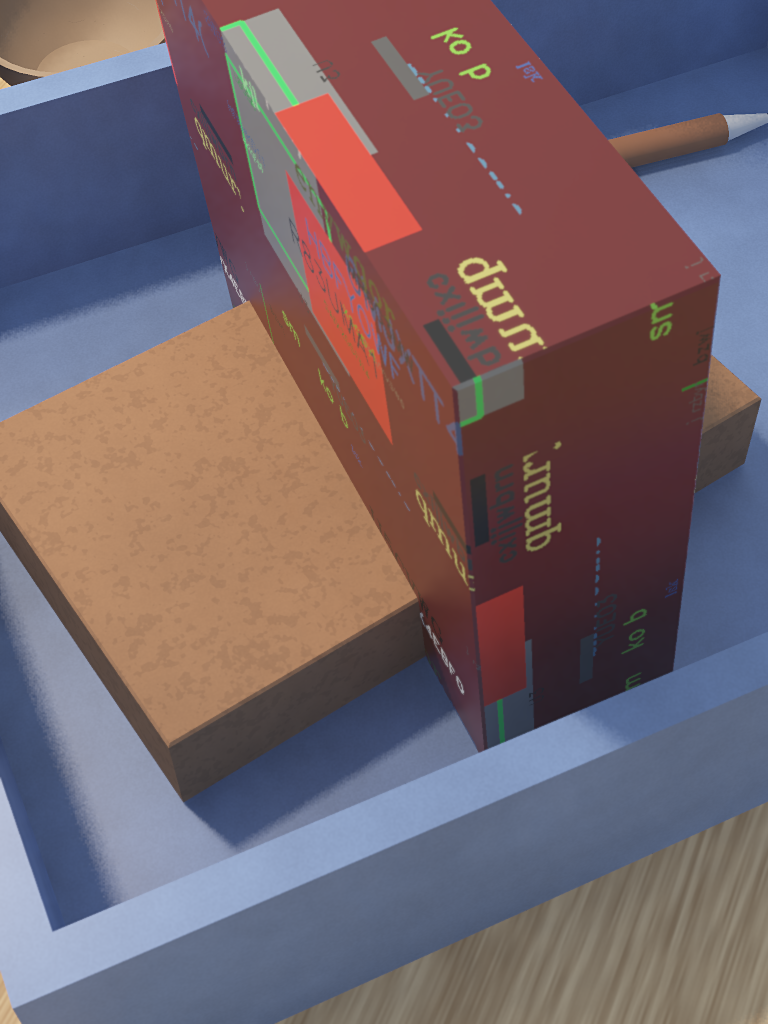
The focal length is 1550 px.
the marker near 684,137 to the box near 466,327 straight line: 12.2 in
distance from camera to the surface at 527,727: 17.0 in
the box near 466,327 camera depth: 12.3 in
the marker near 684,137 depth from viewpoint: 23.1 in
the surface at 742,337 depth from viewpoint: 21.2 in
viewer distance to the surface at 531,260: 12.7 in
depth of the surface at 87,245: 22.1 in
